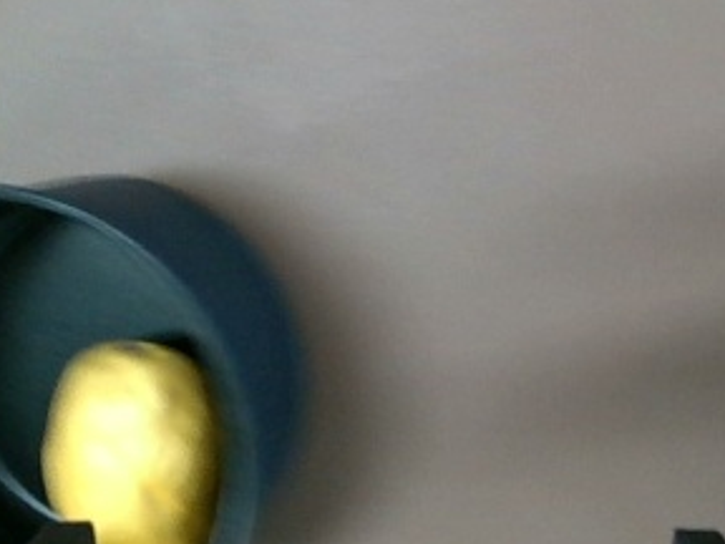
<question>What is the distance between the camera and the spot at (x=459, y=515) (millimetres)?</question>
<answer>389 mm</answer>
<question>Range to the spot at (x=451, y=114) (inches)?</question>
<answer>14.2 in</answer>
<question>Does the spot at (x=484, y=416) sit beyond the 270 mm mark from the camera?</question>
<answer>Yes</answer>
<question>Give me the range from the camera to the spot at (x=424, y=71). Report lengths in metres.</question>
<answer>0.360 m</answer>
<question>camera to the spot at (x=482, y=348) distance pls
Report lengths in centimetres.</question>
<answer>37.4 cm</answer>
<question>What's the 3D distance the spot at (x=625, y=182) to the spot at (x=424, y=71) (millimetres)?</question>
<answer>85 mm</answer>
